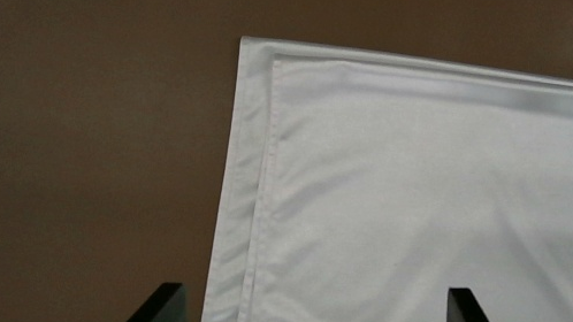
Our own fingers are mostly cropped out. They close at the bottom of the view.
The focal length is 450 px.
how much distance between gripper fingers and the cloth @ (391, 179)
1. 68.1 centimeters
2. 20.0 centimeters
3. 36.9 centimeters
3
